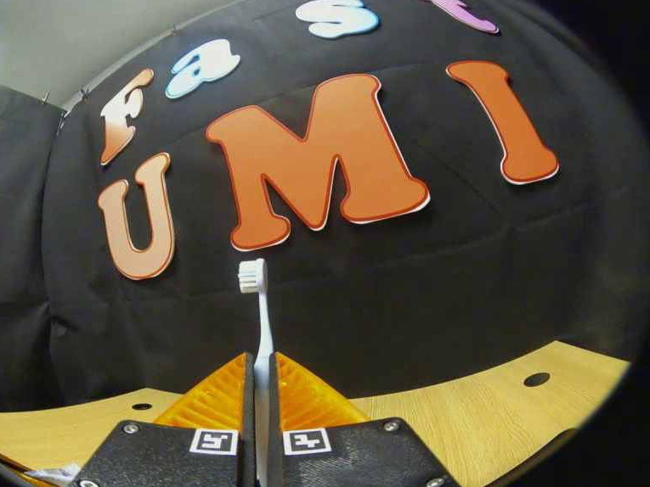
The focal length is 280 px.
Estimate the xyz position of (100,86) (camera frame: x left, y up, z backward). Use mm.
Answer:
(850, 790, -708)

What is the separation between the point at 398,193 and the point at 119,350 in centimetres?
81.6

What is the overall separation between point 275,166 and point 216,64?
413 mm

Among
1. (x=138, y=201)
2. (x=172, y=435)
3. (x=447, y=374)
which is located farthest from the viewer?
(x=138, y=201)

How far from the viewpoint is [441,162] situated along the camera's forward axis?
44.9cm

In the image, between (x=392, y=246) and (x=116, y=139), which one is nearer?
(x=392, y=246)

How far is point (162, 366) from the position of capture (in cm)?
57.1

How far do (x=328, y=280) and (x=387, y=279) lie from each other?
102 millimetres

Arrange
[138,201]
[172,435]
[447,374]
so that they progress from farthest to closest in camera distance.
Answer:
[138,201] > [447,374] > [172,435]

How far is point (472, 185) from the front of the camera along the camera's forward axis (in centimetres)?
43.9

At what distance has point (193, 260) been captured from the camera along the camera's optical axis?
1.787ft

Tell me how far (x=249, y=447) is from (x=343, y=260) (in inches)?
16.47

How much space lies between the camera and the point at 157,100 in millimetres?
607

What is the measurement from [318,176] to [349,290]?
0.229 meters

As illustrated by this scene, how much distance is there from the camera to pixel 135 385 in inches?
21.88

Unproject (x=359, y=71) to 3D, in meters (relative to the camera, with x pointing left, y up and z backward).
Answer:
(-0.099, 0.395, -0.475)

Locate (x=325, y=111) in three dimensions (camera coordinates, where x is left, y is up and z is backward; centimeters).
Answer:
(-1.7, 28.2, -48.2)

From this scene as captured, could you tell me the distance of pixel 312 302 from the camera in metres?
0.485

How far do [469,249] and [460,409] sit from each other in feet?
0.995

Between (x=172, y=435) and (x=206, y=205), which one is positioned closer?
(x=172, y=435)

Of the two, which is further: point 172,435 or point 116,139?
point 116,139

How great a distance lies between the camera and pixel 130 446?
45 mm

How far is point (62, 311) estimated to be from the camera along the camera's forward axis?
1.694 ft
